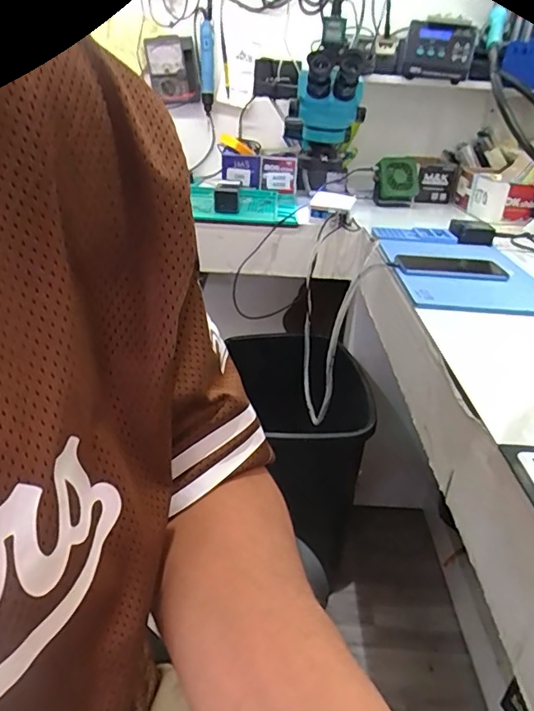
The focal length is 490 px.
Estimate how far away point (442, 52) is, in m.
0.91
